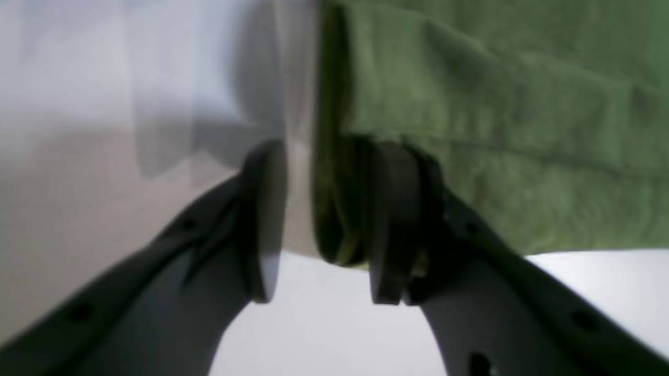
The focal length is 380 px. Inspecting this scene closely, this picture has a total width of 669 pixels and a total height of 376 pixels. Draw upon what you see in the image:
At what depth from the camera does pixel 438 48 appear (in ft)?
0.469

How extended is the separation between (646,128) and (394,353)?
0.154 m

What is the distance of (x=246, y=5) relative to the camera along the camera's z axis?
0.456 ft

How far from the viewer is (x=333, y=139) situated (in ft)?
0.433

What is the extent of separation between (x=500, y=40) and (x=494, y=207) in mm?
67

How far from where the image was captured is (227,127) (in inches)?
5.59

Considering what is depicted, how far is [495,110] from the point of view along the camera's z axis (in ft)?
0.488

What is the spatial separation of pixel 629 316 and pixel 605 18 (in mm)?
153

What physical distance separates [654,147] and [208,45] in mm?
200

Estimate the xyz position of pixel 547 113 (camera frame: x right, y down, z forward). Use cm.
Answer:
(8.8, -3.1, 15.5)

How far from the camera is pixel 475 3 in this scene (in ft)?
0.489

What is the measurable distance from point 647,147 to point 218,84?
0.190m

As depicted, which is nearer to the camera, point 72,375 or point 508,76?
point 72,375

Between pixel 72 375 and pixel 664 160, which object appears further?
pixel 664 160

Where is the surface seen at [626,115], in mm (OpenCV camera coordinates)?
(131, -33, 169)

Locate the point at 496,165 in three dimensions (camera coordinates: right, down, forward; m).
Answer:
(0.065, -0.009, 0.150)

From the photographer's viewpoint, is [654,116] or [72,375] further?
[654,116]

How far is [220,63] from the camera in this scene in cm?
14.0

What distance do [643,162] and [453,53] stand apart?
0.350 ft

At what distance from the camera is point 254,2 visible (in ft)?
0.455

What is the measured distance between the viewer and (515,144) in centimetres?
15.1
